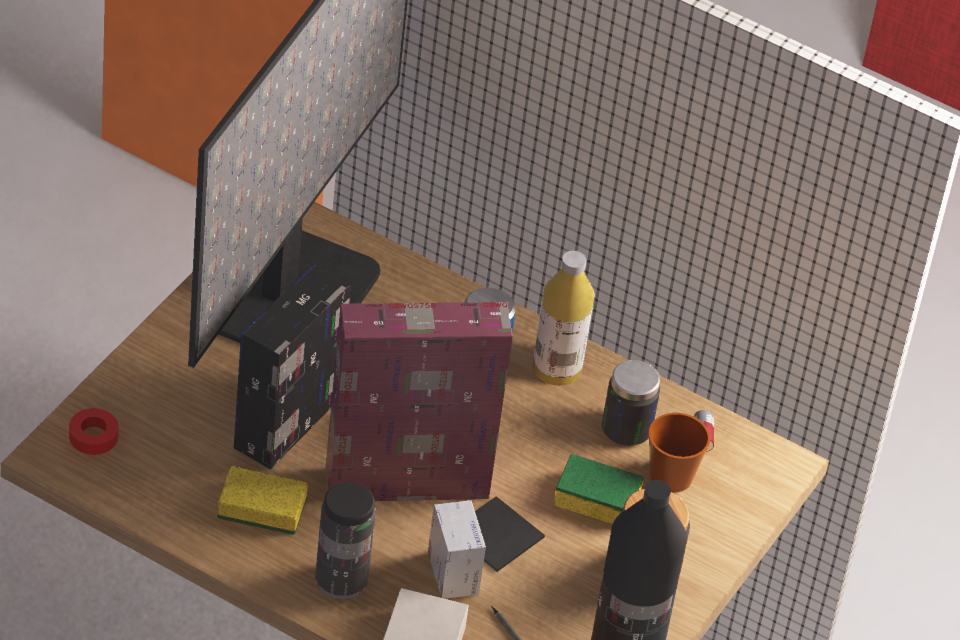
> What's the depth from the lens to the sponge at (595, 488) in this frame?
14 feet
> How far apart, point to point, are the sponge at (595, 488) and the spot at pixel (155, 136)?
5 feet
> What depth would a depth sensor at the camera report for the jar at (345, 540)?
14 feet
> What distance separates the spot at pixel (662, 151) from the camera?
15 feet
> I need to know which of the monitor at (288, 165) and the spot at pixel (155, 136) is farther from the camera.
The spot at pixel (155, 136)
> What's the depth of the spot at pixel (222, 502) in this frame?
14 feet
